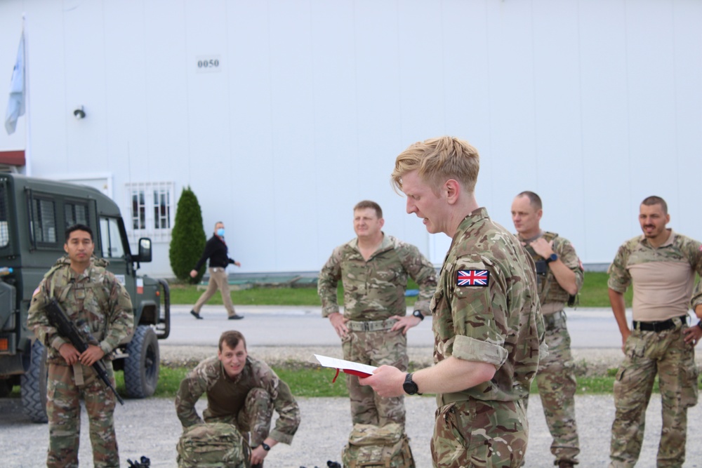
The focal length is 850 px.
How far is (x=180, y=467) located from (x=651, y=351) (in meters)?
3.44

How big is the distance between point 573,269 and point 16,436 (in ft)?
17.2

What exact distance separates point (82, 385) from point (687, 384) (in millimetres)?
4422

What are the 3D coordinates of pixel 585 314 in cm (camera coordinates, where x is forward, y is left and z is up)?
(1759, -485, -167)

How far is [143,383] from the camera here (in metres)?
9.86

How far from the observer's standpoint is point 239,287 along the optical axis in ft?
75.2

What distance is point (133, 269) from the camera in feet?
33.8

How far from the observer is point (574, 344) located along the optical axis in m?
13.3

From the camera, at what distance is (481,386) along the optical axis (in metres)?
2.91

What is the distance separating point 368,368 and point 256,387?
3585 millimetres

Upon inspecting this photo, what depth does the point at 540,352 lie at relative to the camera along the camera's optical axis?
3092 millimetres

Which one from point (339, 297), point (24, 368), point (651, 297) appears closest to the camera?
point (651, 297)

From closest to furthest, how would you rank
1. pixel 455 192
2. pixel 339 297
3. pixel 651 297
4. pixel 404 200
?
pixel 455 192 → pixel 651 297 → pixel 339 297 → pixel 404 200

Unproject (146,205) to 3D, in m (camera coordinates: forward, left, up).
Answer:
(24.72, 5.93, 0.83)

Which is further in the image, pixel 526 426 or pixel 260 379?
pixel 260 379

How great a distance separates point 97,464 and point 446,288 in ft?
14.0

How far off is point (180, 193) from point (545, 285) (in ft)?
62.8

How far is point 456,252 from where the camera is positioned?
2895 mm

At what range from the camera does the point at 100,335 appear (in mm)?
6688

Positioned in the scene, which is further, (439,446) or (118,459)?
(118,459)

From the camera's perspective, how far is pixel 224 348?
20.7 feet

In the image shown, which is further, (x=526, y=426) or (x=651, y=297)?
(x=651, y=297)

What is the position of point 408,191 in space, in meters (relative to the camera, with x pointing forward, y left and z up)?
(3.00, -0.20, 0.15)
